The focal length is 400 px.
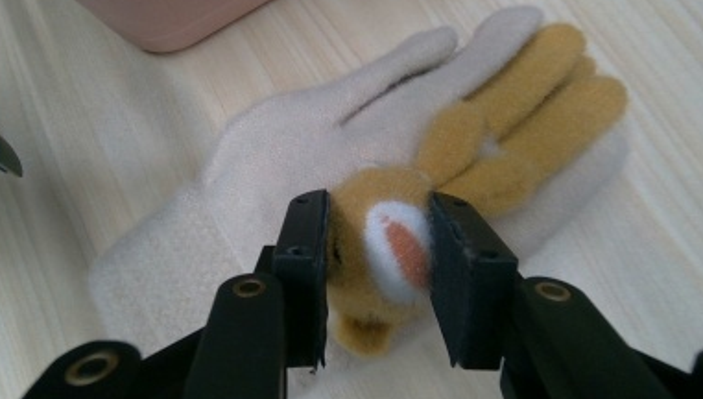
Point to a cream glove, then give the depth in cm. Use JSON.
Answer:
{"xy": [251, 185], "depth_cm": 10.6}

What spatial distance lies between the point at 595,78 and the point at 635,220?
6.5cm

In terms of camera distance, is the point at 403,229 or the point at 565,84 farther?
the point at 565,84

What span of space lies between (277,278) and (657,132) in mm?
170

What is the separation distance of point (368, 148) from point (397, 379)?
93 mm

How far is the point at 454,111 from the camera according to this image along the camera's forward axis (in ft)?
0.347

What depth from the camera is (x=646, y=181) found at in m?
0.161

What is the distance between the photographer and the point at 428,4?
0.181 metres

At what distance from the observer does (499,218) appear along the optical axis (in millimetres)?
115

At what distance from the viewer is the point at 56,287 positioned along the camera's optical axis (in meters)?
0.166

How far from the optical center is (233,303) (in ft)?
0.206

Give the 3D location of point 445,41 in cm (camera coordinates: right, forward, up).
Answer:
(3.1, 13.4, 5.3)

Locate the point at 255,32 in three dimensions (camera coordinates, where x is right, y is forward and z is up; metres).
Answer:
(-0.045, 0.184, 0.078)

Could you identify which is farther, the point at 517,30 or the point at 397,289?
the point at 517,30

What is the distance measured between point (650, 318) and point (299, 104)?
0.148m

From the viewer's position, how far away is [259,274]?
0.231 feet

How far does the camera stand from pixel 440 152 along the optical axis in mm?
99

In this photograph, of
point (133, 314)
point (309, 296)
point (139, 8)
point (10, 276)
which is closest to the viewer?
point (309, 296)
